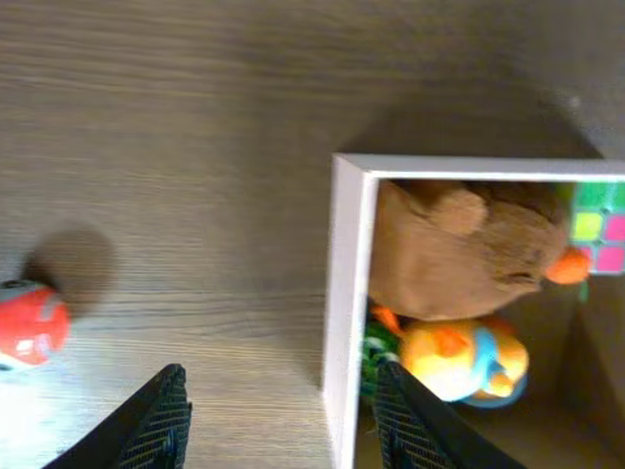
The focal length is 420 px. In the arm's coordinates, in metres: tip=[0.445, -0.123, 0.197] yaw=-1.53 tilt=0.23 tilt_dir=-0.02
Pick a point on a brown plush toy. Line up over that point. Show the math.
Brown plush toy: at (472, 236)
Where the gripper would land: (282, 217)
Offset right in the image ≈ 0.097 m
Offset up in the image ≈ 0.006 m (measured parallel to the ground, though from here the point appears below the landing spot)
Image right, in the arm's axes = (cos(yaw), sin(yaw)) = (cos(-1.53), sin(-1.53)) = (0.041, -0.999)
Image up, in the arm's axes = (-sin(yaw), cos(yaw)) = (0.999, 0.041)
Move = offset right × image right + offset up × image up = 0.097 × (0.041, -0.999) + 0.006 × (0.999, 0.041) = (0.010, -0.097) m
Goal = tip + move = (0.445, -0.123) + (0.010, -0.097) = (0.455, -0.220) m
Length of the move = √(0.010² + (-0.097)²) = 0.098 m
Lined up already (within 0.02 m)? 0.098 ≥ 0.02, so no
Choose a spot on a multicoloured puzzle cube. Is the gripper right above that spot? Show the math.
Multicoloured puzzle cube: at (619, 209)
Where the gripper would land: (282, 217)
Offset right in the image ≈ 0.191 m
Offset up in the image ≈ 0.018 m
Image right, in the arm's axes = (cos(yaw), sin(yaw)) = (cos(-1.53), sin(-1.53)) = (0.041, -0.999)
Image up, in the arm's axes = (-sin(yaw), cos(yaw)) = (0.999, 0.041)
Move = offset right × image right + offset up × image up = 0.191 × (0.041, -0.999) + 0.018 × (0.999, 0.041) = (0.026, -0.190) m
Goal = tip + move = (0.445, -0.123) + (0.026, -0.190) = (0.471, -0.313) m
Length of the move = √(0.026² + (-0.190)²) = 0.192 m
Lined up (within 0.02 m)? 0.192 ≥ 0.02, so no
